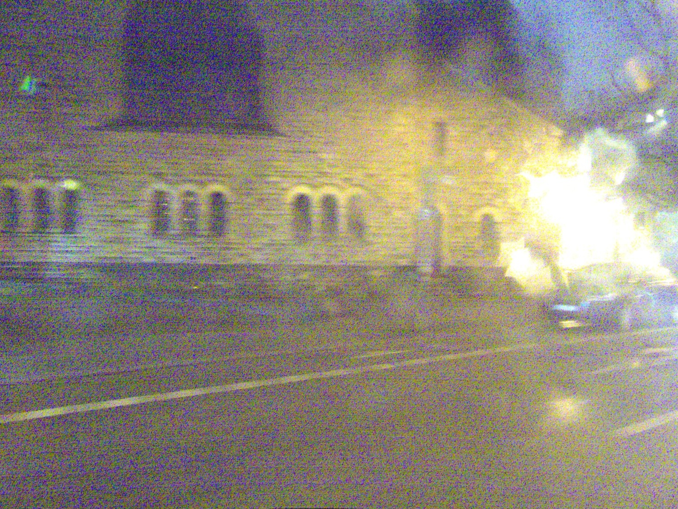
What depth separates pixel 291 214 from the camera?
1593 centimetres

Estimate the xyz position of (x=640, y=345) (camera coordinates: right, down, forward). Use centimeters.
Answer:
(555, 162, 797)

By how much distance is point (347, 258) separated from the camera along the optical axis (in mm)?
16059

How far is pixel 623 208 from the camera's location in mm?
47476

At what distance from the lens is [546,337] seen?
845 centimetres

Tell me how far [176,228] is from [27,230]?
206 inches

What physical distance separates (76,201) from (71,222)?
2.62 feet

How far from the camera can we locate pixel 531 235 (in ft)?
59.6

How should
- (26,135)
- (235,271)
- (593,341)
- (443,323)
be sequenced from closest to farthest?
(593,341), (443,323), (235,271), (26,135)

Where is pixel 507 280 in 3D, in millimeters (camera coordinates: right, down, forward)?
(7072, 1054, 17931)

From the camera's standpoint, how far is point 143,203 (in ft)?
49.8

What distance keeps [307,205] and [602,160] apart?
155 feet

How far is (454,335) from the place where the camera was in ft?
29.1

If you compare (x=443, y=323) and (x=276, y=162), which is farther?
(x=276, y=162)

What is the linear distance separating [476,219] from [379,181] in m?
4.65

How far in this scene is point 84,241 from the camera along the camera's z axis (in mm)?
14891

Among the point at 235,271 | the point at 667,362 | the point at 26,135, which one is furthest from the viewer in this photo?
the point at 26,135

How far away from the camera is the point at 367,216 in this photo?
53.4 ft

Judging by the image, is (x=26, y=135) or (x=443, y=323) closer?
(x=443, y=323)

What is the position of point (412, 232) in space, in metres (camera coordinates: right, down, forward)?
(3.12, -0.88, 17.93)

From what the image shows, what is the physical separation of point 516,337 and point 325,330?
386 centimetres

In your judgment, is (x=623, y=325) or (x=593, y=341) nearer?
(x=593, y=341)

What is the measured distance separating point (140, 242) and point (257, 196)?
4640 millimetres
